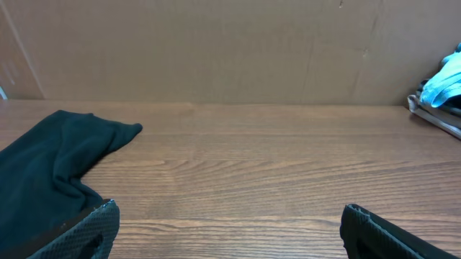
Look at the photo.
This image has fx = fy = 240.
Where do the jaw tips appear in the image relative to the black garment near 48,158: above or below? below
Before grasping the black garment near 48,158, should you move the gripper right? no
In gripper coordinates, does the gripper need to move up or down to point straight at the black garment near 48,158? down
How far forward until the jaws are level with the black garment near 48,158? 8.7 in
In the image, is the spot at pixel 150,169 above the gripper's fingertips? yes
